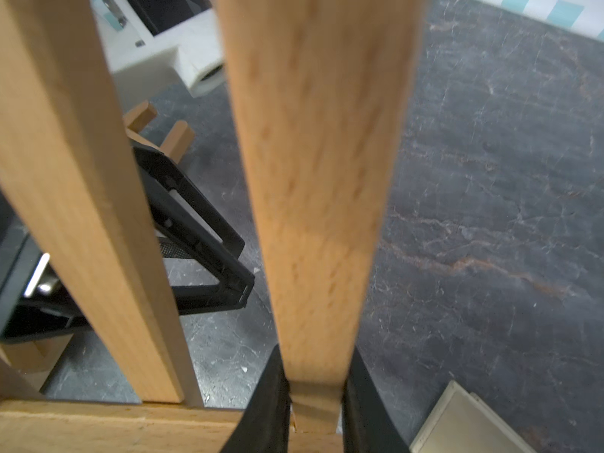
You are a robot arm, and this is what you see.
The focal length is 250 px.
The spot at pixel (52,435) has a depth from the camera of 0.106 m.
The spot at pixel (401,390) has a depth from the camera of 0.199 m.
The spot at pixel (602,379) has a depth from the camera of 0.175 m.
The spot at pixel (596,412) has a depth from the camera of 0.170 m.
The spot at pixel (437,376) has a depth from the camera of 0.197 m.
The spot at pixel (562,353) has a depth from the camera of 0.186 m.
